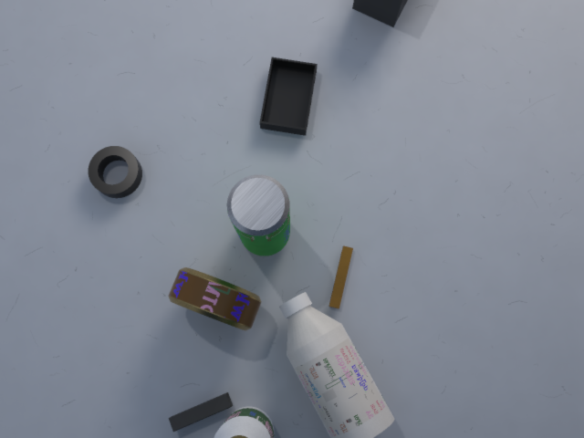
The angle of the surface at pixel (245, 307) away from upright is 39 degrees.
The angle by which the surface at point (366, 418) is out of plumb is 78 degrees.
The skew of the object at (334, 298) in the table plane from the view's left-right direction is 76 degrees.
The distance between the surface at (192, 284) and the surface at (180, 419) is 0.142 metres.
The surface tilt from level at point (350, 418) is 12 degrees.
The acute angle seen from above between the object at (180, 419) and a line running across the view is 23 degrees.
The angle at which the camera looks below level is 79 degrees.
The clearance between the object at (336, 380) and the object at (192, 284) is 0.018 metres.
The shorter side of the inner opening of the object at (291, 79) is 0.046 metres.
